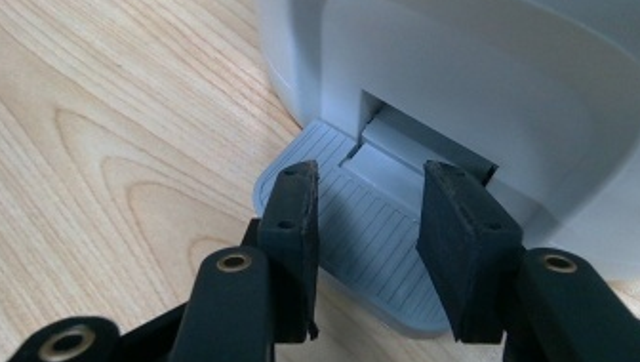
Prompt: please estimate depth for the surface at (458, 181)
In meters, please. Just the number.
Response: 0.087

Prompt: distance camera the surface at (560, 107)
In meters, please. Just the number.
Response: 0.073

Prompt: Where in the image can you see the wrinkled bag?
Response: Not visible

Prompt: distance camera the pedal at (366, 242)
In meters, please. Just the number.
Response: 0.102

